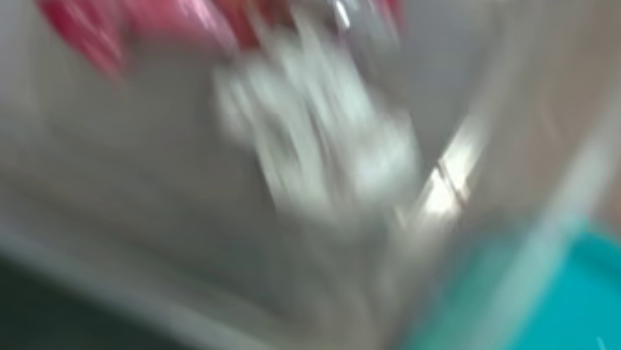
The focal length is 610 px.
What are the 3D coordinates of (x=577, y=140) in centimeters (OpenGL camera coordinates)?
(11.3, 1.5, -25.0)

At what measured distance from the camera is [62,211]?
0.256 meters

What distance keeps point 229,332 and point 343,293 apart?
0.051 metres

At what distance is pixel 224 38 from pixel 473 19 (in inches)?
3.99

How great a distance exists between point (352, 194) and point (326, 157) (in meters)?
0.019

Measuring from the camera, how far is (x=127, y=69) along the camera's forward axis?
253mm

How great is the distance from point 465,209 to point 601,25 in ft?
0.314

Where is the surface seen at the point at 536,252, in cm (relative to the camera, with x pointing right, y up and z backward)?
(9.6, -3.3, -25.0)

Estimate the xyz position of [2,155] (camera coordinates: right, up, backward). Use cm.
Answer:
(-12.5, 0.8, -25.6)

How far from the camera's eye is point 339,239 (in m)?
0.251

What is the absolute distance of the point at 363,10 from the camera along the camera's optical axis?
0.814ft

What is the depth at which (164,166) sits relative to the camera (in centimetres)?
25.4

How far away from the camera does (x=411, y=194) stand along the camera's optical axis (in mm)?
249

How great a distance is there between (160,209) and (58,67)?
7.0cm

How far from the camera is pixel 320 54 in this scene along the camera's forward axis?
0.248 meters

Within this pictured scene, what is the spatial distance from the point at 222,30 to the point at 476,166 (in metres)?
0.117

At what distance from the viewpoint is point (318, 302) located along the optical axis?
25.4 centimetres

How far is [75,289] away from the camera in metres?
0.256
